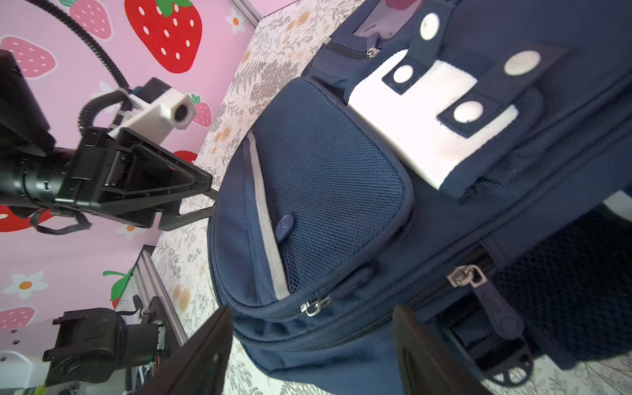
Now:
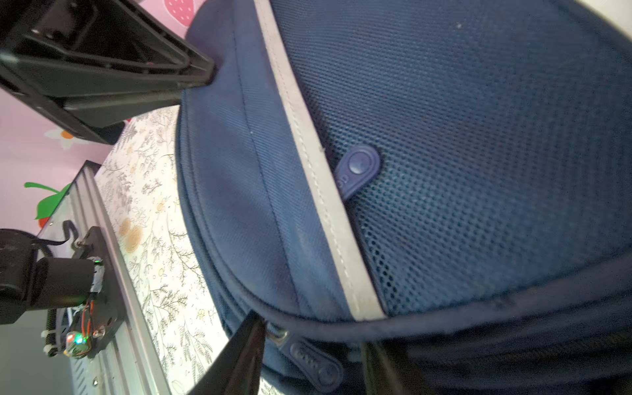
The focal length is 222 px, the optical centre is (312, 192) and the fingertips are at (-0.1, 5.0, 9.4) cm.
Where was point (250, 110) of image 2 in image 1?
[246, 209]
